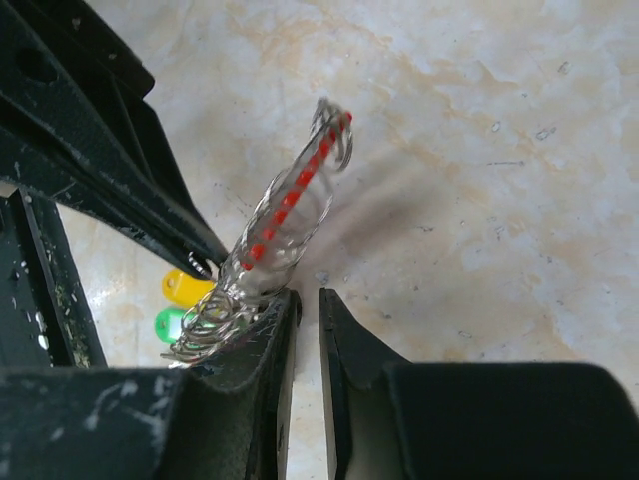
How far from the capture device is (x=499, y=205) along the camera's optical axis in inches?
8.30

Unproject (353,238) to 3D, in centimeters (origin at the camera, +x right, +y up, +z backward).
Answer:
(2.0, 0.3, -23.1)

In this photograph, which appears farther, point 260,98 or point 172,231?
point 260,98

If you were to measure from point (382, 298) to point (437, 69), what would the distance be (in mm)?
139

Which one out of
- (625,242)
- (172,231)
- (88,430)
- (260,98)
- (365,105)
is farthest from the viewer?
(260,98)

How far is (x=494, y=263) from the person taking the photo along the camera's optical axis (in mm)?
208

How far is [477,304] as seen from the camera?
20.7cm

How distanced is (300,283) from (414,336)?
73 millimetres

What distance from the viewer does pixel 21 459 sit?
0.031 m

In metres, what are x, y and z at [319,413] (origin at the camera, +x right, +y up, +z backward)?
(0.000, -0.097, -0.223)

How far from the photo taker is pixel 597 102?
0.204 metres

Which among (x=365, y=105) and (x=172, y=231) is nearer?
(x=172, y=231)

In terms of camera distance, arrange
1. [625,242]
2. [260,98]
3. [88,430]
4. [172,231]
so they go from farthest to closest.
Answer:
[260,98] > [625,242] > [172,231] > [88,430]

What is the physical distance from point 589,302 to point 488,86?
0.128 meters

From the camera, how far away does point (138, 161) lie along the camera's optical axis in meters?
0.133

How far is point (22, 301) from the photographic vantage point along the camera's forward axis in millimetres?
294

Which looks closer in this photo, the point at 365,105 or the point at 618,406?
the point at 618,406

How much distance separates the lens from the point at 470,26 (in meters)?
0.229

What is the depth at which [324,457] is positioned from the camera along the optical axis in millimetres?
219

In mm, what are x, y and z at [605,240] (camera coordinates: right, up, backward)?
(144, 1, -195)

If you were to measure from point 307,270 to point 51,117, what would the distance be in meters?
0.155

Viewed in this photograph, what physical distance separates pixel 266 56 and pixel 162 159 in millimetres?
147
